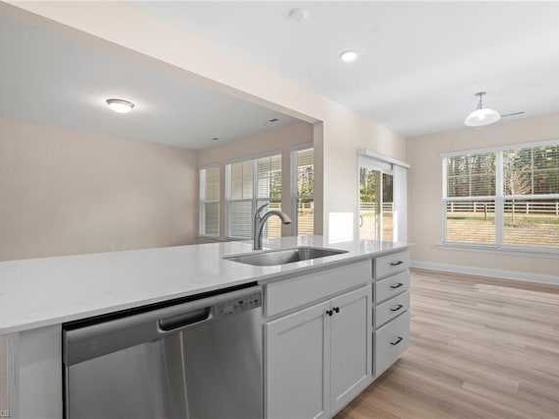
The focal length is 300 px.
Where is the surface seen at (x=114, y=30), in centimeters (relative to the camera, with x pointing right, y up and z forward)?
(-118, 128, 214)

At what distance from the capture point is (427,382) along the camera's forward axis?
77.1 inches

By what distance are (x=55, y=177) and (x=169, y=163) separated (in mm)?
2197

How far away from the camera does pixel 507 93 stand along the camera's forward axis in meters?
3.83

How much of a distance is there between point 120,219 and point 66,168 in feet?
4.41

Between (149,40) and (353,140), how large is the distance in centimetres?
311

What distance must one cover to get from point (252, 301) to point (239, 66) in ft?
8.44

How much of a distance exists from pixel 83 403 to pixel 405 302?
2.04 m

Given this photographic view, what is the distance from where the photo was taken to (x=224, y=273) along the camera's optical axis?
1.21 meters

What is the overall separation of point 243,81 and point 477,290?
4147 millimetres

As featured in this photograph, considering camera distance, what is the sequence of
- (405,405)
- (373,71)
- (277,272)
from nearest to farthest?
(277,272) < (405,405) < (373,71)

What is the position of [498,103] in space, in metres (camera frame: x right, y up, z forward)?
(3.10, 1.50, 4.18)

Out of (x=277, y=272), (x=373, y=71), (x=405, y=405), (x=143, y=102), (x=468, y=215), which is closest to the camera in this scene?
(x=277, y=272)

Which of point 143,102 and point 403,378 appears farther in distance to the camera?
point 143,102

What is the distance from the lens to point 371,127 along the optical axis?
503 cm

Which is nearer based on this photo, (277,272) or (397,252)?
(277,272)

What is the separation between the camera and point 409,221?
19.9 ft

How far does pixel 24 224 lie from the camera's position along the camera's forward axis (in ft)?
16.9

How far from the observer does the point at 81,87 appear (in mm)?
3624

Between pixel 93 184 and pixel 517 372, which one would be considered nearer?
pixel 517 372

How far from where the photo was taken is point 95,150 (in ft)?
19.3

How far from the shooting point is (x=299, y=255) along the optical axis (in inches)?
84.3

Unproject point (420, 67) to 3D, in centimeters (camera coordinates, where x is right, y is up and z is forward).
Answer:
(150, 151, 315)
